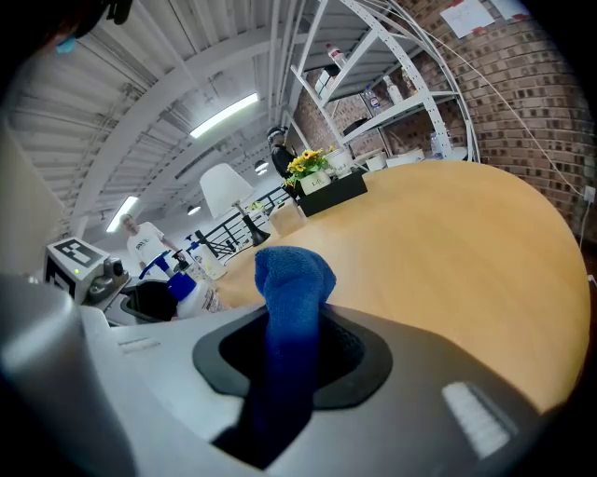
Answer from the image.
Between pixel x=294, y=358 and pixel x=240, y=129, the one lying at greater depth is pixel x=240, y=129.
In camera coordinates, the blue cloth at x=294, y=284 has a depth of 85 mm.
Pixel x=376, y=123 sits 718 mm from the camera.
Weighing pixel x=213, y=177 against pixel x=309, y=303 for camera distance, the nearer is pixel x=309, y=303.
